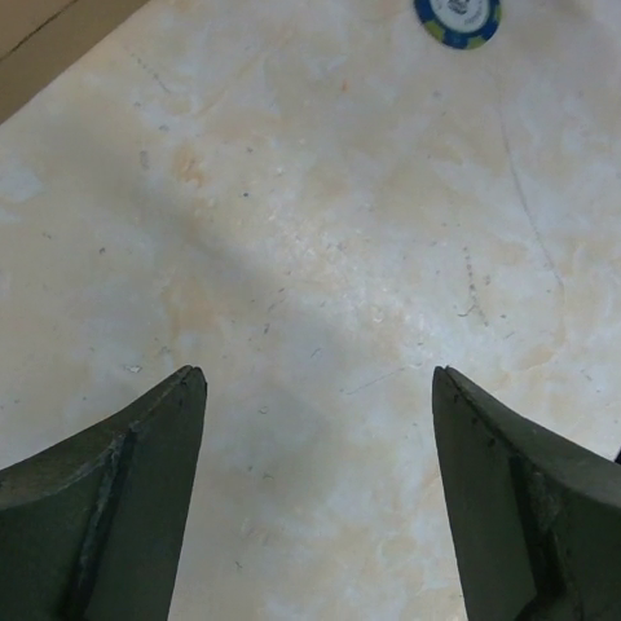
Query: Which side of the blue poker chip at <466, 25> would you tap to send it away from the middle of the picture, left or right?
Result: Left.
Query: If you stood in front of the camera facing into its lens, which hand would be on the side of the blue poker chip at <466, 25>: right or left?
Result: Left.
